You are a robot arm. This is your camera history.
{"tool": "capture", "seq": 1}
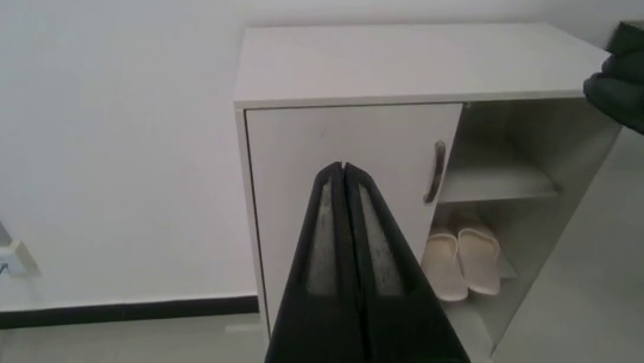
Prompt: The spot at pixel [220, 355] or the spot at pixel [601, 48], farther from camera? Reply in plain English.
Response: The spot at pixel [220, 355] is deeper.

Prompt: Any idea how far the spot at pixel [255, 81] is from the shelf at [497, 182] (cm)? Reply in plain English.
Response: Roughly 36.7 cm in a straight line.

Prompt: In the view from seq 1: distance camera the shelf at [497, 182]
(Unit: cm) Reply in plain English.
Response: That's 54.9 cm.

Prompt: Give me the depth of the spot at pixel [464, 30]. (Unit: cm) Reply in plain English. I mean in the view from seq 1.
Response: The camera is 52.8 cm from the spot at pixel [464, 30].

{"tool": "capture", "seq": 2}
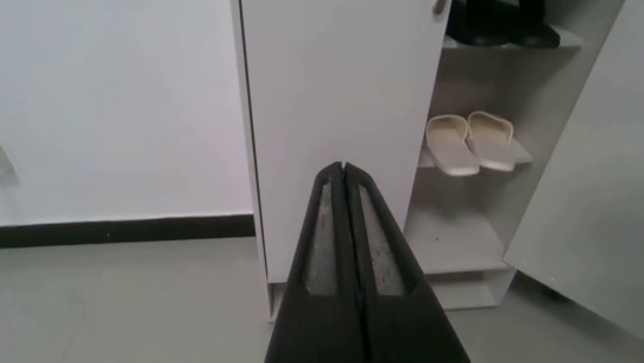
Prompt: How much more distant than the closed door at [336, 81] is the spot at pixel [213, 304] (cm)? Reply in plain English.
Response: By about 29.2 cm.

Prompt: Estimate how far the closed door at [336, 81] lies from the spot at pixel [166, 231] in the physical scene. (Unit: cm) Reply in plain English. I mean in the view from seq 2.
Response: Straight line: 54.6 cm.

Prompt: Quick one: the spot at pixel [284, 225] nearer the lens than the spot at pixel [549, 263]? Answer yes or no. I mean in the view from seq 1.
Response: Yes.

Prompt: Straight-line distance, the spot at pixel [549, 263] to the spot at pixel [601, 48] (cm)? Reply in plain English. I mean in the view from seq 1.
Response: Straight line: 34.5 cm.

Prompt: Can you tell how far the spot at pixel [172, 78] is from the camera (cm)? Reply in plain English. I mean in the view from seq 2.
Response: Roughly 62.8 cm.

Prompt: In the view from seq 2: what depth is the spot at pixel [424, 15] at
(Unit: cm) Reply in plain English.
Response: Maybe 39.0 cm.

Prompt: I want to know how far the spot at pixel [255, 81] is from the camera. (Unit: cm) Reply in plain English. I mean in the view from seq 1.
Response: Maybe 36.9 cm.

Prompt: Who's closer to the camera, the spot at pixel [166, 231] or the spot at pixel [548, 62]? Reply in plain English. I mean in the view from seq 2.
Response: The nearer one is the spot at pixel [548, 62].

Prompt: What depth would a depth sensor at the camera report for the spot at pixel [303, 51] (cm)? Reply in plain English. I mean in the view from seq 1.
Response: Estimated at 44.0 cm.

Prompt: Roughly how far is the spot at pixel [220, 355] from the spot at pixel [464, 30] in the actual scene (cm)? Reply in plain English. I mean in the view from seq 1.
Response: roughly 74.7 cm

